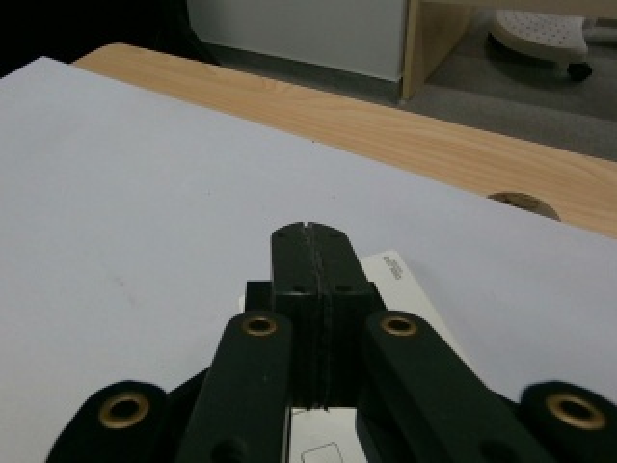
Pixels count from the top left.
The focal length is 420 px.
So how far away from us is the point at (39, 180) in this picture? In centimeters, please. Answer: 32.1 centimeters.
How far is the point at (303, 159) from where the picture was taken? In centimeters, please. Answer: 31.1 centimeters from the camera.
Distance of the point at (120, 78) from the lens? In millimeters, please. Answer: Around 473 millimeters.
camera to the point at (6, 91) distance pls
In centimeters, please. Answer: It's roughly 43.7 centimeters from the lens.
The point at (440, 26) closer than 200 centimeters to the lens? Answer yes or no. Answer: Yes
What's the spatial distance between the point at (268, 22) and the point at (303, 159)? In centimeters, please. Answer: About 141.6 centimeters apart.
